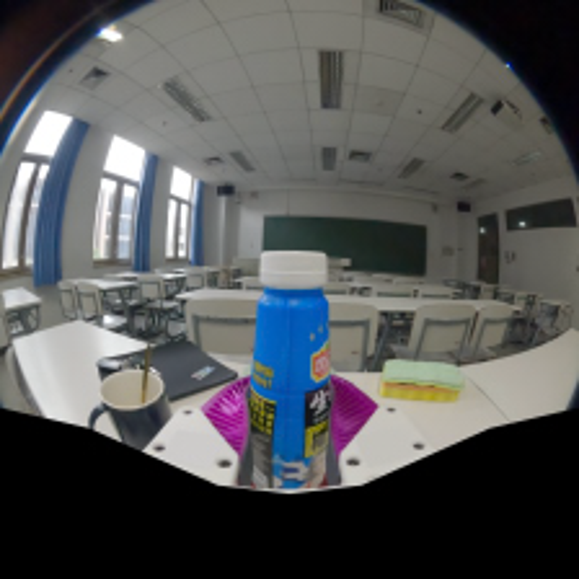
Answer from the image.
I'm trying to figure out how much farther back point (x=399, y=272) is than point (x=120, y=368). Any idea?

4.80 meters

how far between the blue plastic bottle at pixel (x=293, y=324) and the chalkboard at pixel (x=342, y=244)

5.43 meters

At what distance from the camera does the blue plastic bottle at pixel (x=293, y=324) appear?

0.10 meters

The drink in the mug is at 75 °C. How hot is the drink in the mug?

75 °C

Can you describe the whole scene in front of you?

I'm in a classroom with rows of pale desks and chairs, a dark green board on the far wall, and windows with blue curtains on the left. A blue bottle with a white cap is right in front of me, with something purple behind it. A dark mug, a flat dark item and a green and yellow sponge are also on the tables nearby.

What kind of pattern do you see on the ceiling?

A grid of square panels

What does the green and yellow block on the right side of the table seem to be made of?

Sponge foam

